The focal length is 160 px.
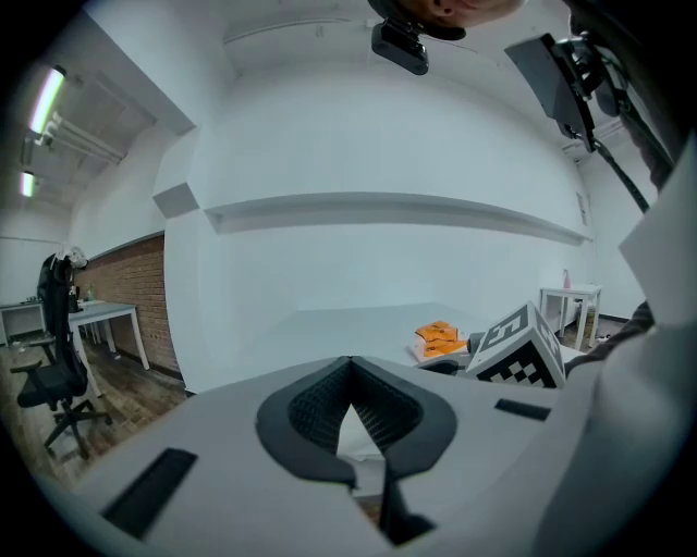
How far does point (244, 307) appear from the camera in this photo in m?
1.068

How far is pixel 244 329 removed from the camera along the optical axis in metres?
1.074

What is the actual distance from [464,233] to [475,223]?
0.158 meters

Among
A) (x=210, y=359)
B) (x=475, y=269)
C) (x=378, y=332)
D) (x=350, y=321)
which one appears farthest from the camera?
(x=475, y=269)

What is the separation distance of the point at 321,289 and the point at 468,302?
114.3 cm

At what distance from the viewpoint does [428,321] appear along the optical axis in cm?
74.9

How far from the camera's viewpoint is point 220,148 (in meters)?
0.854

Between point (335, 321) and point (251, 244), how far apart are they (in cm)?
81.2

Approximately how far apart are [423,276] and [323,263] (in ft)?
2.294

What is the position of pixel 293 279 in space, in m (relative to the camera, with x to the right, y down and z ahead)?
(-0.375, 0.009, 1.076)

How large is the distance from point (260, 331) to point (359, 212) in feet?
3.612

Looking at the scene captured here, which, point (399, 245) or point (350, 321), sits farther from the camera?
point (399, 245)

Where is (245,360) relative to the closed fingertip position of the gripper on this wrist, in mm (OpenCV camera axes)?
(-323, 200, 311)

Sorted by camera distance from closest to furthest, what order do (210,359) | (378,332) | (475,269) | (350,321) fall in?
1. (378,332)
2. (350,321)
3. (210,359)
4. (475,269)

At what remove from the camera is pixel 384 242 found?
1.089 m

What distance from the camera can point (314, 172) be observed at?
90.4 centimetres

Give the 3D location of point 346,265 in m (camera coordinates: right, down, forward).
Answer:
(-0.015, -0.079, 1.086)

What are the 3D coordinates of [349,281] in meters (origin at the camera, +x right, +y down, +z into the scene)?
(0.000, 0.023, 1.091)

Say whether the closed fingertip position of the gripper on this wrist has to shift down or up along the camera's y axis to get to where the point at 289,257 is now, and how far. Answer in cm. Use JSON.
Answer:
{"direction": "up", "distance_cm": 19.2}

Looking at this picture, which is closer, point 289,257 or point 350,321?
point 350,321

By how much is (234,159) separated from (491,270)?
217.1cm

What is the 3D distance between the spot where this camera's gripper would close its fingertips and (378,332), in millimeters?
593

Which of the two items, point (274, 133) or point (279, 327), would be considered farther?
point (274, 133)

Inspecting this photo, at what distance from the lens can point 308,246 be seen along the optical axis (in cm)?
107.2

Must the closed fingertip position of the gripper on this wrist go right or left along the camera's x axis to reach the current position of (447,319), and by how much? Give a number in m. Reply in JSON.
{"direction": "right", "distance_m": 0.498}

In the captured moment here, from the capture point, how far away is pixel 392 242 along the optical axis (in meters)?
1.091

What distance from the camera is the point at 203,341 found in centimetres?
86.8
